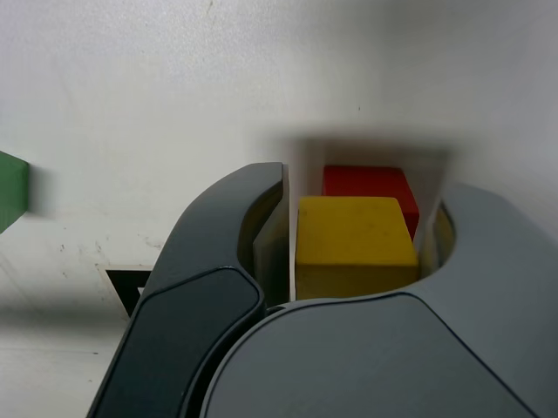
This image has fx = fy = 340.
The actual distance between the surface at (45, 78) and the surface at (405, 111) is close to 16.7 centimeters.
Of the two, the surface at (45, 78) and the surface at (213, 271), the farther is the surface at (45, 78).
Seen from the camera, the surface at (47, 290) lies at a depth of 25.7 centimeters.
